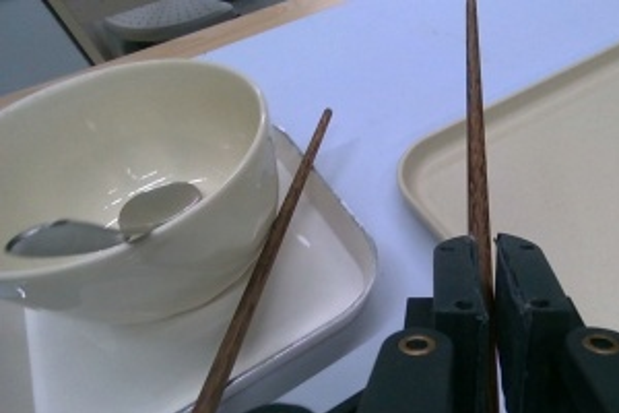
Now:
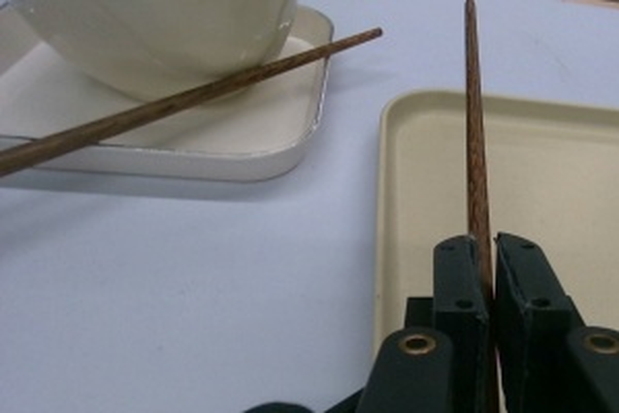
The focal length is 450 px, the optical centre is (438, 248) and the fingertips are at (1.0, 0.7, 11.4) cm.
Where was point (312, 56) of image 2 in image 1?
[304, 175]
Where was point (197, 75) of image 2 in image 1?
[241, 263]
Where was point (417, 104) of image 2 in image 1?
[423, 152]
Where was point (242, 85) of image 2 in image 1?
[279, 243]
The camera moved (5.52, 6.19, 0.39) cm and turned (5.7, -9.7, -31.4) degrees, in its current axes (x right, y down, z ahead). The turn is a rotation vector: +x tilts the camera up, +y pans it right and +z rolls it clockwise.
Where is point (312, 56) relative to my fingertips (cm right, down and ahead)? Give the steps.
In image 1: (304, 175)
Lens distortion: small
With the camera's turn undone = (304, 175) rotated by (-5.7, 9.7, 31.4) degrees = (424, 183)
Shift in y = 183 - 56 = 127 px
Pixels from centre = 183 - 248 = -65 px
Depth = (focal length * move down - pixels from centre * move ahead) / shift = (450 * 6.19 - (-65) * 0.39) / 127 = (2785.5 - (-25.35)) / 127 = 2810.85 / 127 = 22.1 cm
Right of the camera = (x - centre x) * depth / focal length = (312 - 438) * 22.1 / 450 = -6.2 cm
Down from the camera = (y - centre y) * depth / focal length = (56 - 248) * 22.1 / 450 = -9.4 cm
Offset = (right, down, depth) - fingertips = (-6.2, -9.4, 22.1) - (1.0, 0.7, 11.4) = (-7.2, -10.1, 10.7) cm
Is that point where the fingertips would close? no
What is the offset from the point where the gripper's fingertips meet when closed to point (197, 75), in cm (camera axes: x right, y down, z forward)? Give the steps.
In image 1: (241, 263)
Lens distortion: small
With the camera's turn undone = (241, 263) rotated by (-5.7, 9.7, 31.4) degrees = (331, 224)
Shift in y = 224 - 75 = 149 px
Pixels from centre = 224 - 248 = -24 px
Depth = (focal length * move down - pixels from centre * move ahead) / shift = (450 * 6.19 - (-24) * 0.39) / 149 = (2785.5 - (-9.36)) / 149 = 2794.86 / 149 = 18.8 cm
Right of the camera: about -10.2 cm
Down from the camera: about -7.3 cm
Offset = (right, down, depth) - fingertips = (-10.2, -7.3, 18.8) - (1.0, 0.7, 11.4) = (-11.2, -8.0, 7.4) cm
Is that point where the fingertips would close? no
